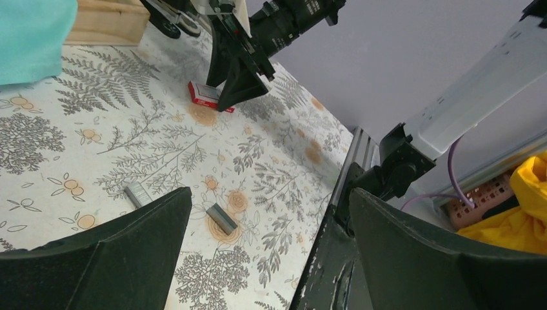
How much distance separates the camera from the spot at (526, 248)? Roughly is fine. Roughly 0.58 meters
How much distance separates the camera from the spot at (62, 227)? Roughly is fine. Roughly 0.21 meters
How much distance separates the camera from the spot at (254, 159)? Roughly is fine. Roughly 0.41 meters
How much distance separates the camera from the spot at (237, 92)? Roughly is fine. Roughly 0.40 meters
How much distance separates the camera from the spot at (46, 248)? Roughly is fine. Roughly 0.07 meters
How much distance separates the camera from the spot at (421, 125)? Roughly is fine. Roughly 0.40 meters
